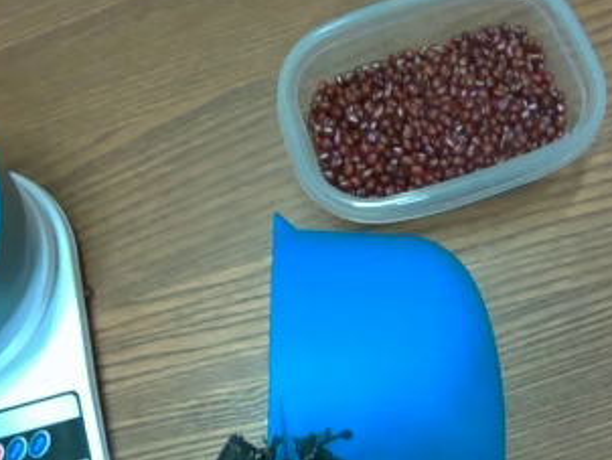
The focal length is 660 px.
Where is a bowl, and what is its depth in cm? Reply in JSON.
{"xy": [424, 17], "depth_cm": 36.3}
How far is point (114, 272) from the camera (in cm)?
41.3
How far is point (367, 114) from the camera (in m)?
0.365
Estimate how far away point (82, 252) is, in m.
0.420
